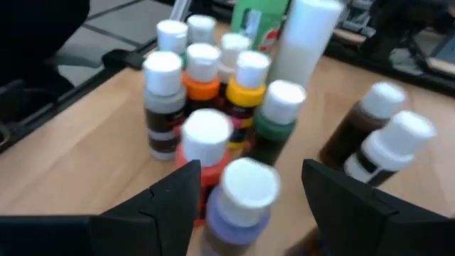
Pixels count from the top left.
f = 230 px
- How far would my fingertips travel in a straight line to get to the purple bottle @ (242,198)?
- Around 1.4 centimetres
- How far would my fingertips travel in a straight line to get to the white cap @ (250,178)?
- Around 0.4 centimetres
